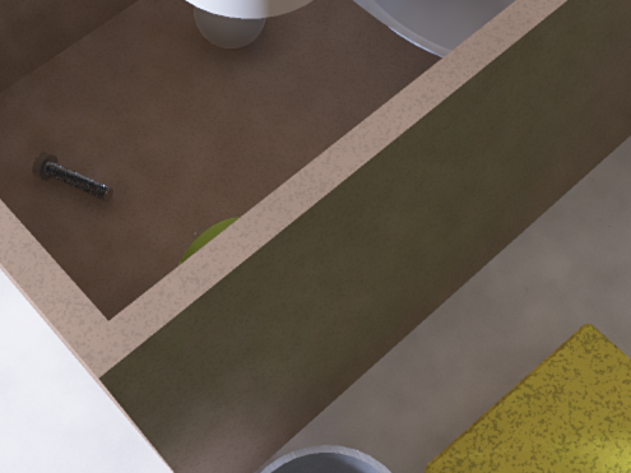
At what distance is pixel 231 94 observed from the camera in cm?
56.8

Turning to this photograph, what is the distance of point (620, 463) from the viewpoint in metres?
0.41

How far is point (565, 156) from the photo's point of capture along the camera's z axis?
1.553 feet

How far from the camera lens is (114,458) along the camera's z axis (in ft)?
1.52

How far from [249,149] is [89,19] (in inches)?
5.58

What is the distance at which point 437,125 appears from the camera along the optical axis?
35.1 cm

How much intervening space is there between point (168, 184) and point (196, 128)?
4.1 cm

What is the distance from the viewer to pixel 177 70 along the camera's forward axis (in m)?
0.58

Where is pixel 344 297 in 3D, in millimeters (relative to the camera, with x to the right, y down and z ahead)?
(12, 25, 394)

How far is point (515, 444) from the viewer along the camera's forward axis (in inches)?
16.46

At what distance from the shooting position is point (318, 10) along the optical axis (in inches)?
23.41

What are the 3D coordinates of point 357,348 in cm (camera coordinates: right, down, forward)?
(2.0, 5.2, 44.3)

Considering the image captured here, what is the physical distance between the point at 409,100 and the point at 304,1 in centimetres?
13.3
